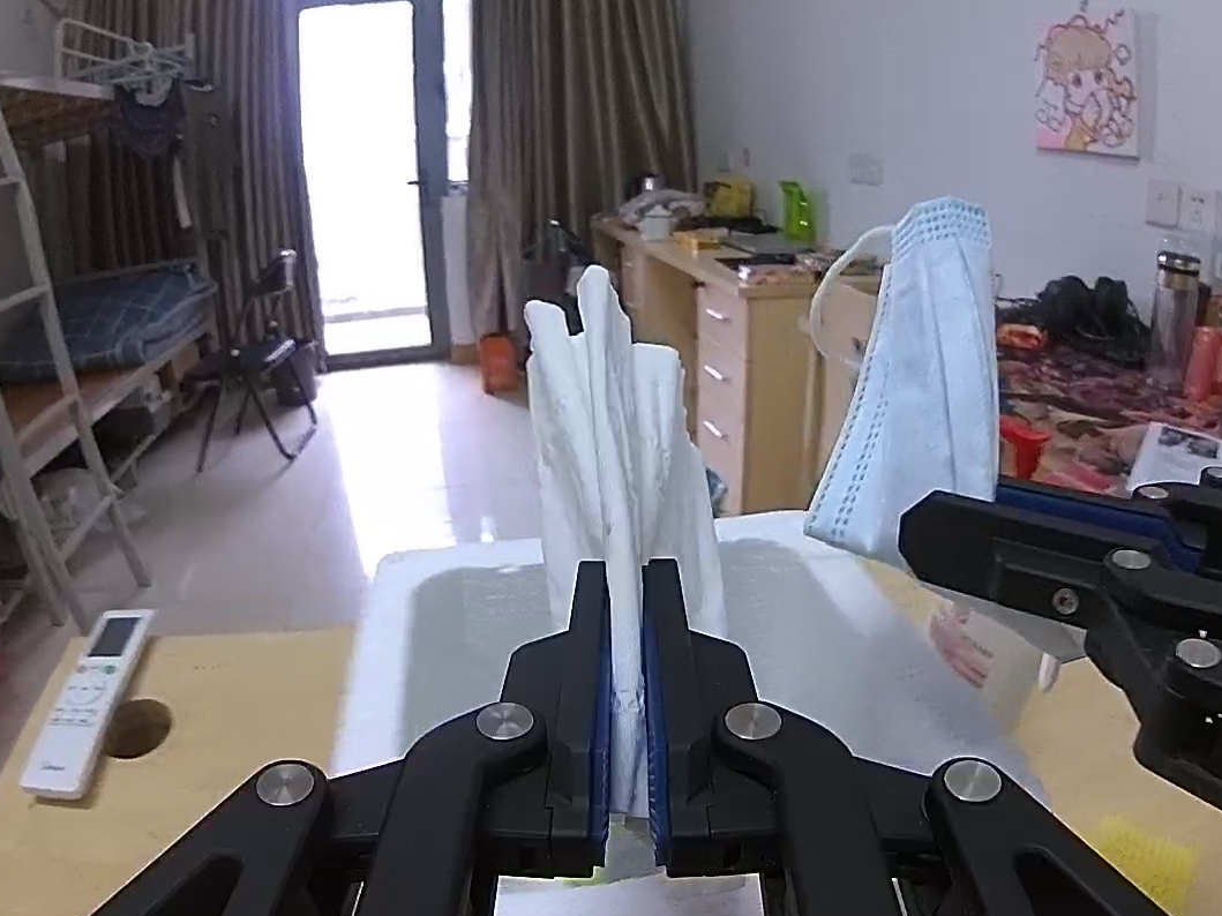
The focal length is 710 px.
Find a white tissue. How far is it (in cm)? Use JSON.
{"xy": [621, 466], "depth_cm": 13.9}
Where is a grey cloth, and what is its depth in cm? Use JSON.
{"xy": [576, 44], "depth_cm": 322.3}
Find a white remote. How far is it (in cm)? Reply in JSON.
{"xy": [64, 757], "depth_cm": 27.9}
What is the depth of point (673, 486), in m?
0.146
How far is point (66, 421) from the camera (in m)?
1.556
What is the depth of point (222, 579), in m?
1.730
